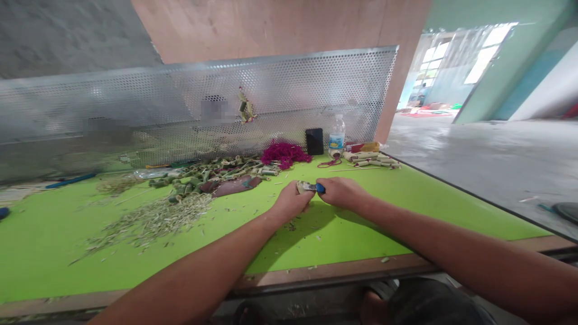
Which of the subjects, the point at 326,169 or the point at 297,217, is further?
the point at 326,169

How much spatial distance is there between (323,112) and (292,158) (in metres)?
0.31

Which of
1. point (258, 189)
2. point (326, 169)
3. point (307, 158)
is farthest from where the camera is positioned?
point (307, 158)

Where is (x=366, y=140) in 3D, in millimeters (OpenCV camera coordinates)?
(396, -151, 716)

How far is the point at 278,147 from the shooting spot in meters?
0.65

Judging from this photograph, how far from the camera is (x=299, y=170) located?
59.2 cm

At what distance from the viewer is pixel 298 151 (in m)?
0.65

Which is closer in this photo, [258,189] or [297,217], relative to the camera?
[297,217]

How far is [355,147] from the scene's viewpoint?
0.67m

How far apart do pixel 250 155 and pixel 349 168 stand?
19.09 inches

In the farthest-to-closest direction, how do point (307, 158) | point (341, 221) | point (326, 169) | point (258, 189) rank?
point (307, 158), point (326, 169), point (258, 189), point (341, 221)

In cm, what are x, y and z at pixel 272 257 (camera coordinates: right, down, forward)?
(-2.8, 23.3, 26.3)

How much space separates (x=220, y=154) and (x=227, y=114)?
2.384 feet

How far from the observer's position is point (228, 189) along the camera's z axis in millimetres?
500

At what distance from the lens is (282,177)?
550 mm

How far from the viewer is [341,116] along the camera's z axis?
24.11 inches

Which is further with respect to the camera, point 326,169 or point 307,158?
point 307,158

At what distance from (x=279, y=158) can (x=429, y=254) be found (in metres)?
0.54

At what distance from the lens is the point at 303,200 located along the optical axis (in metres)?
0.30

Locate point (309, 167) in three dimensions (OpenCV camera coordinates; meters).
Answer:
(0.093, 0.027, 0.605)

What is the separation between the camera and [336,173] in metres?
0.54

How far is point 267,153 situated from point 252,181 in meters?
0.20

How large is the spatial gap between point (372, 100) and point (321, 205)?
0.62m
